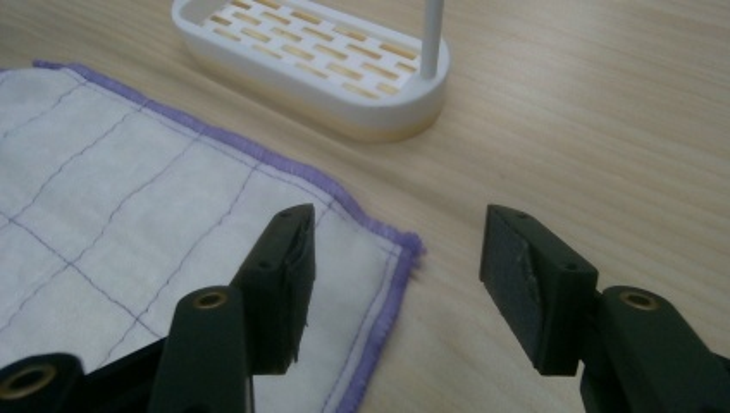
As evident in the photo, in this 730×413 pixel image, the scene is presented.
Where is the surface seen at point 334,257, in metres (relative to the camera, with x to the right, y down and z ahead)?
(-0.012, 0.021, 0.157)

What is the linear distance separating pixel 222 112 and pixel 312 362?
13.9cm

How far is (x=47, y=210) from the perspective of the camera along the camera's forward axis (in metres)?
0.179

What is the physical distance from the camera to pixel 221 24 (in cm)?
22.1

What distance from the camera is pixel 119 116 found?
20.7cm

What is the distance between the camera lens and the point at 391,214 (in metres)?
0.165

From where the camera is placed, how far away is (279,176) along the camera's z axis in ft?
0.589

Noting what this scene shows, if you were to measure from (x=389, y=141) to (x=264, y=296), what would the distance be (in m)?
0.127

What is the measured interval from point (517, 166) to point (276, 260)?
0.450 feet

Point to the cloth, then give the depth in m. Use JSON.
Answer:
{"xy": [173, 214], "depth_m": 0.173}

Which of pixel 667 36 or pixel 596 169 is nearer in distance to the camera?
pixel 596 169

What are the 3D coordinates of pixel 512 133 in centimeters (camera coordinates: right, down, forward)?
(7.3, -3.6, 18.3)

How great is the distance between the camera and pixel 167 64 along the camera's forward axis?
227 millimetres

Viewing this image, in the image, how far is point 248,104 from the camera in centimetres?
20.5

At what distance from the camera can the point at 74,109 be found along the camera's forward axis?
0.211 metres

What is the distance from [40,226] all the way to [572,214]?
242 mm

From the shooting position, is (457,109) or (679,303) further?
(457,109)

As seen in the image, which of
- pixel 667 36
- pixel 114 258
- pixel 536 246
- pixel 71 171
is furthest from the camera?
pixel 667 36

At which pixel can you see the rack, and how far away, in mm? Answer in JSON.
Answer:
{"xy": [319, 66], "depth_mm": 199}
